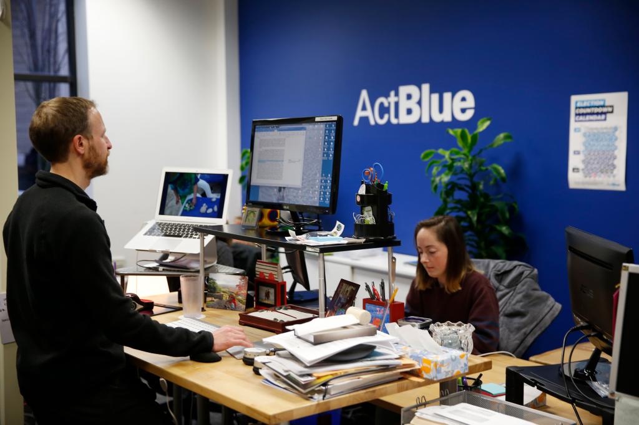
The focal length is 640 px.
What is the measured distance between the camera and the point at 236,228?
8.45ft

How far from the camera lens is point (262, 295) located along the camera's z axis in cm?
258

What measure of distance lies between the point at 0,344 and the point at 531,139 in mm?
2928

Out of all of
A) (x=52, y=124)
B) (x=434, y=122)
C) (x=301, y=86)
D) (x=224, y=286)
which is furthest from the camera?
(x=301, y=86)

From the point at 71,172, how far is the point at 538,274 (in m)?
2.76

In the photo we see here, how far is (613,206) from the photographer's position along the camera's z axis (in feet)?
11.2

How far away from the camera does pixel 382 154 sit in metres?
4.69

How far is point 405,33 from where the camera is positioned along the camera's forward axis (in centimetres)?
447

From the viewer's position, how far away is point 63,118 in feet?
6.45

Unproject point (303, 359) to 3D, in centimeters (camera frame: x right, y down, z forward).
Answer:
(-4, 37, 159)

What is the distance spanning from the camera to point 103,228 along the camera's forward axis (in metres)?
1.86

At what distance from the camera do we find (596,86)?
11.3 feet

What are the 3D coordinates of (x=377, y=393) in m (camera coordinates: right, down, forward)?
(0.15, 0.46, 1.63)

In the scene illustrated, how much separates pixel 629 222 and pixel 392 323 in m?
1.94

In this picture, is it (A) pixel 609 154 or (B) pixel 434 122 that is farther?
(B) pixel 434 122

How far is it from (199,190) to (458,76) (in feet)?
6.75

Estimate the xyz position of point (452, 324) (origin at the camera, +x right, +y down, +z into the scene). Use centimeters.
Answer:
(42, 36, 204)

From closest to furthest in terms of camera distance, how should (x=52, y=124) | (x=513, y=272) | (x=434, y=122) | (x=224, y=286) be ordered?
(x=52, y=124), (x=224, y=286), (x=513, y=272), (x=434, y=122)

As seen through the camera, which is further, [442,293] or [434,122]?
[434,122]

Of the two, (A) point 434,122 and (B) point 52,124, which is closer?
(B) point 52,124

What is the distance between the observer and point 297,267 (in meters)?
3.31

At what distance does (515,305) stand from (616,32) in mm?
1550

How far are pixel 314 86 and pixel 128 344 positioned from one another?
3749mm
